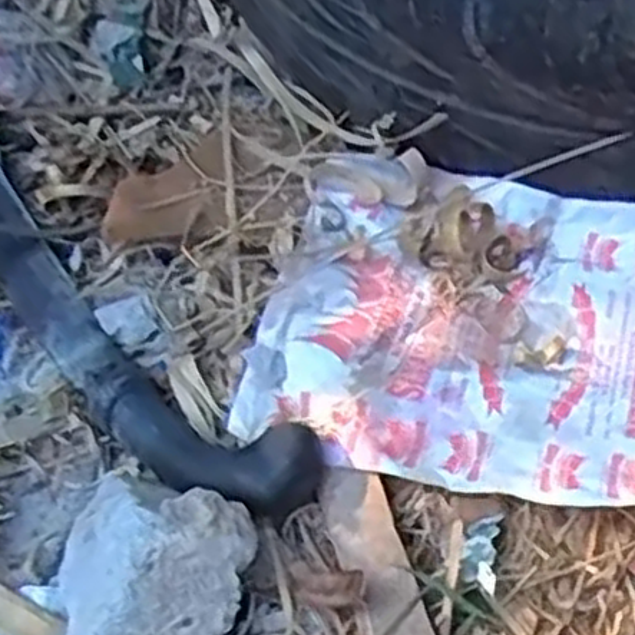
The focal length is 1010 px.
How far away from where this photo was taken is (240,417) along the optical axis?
20.67 inches

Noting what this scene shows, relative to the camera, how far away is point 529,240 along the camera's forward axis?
589 millimetres

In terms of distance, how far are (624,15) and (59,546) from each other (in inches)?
14.97

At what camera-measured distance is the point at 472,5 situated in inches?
19.67

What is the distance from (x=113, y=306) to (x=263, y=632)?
20.7 centimetres

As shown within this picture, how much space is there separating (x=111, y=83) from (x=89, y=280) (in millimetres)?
183

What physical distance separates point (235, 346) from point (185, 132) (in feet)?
0.581

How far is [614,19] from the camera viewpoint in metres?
0.475

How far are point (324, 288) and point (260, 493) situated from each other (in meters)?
0.131

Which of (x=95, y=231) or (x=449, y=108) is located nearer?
(x=449, y=108)

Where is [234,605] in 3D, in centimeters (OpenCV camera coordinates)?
(-3.9, 13.4, 46.4)

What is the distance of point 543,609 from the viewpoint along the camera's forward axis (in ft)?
1.554

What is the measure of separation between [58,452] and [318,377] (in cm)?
14.2

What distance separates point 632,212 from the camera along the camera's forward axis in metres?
0.581

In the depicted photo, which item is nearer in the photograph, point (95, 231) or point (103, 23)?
point (95, 231)

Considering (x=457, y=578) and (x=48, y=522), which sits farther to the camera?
(x=48, y=522)

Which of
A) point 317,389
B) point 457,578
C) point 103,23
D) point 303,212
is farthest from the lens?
point 103,23

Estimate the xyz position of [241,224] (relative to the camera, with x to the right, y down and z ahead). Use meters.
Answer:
(-0.042, -0.052, 0.590)

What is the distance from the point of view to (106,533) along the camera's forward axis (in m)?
0.476

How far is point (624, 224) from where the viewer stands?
0.584 metres

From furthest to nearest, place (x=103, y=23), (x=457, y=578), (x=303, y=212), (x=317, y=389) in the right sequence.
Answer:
(x=103, y=23), (x=303, y=212), (x=317, y=389), (x=457, y=578)

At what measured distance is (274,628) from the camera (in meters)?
0.475

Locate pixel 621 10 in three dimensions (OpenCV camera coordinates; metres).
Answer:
(0.141, -0.141, 0.472)
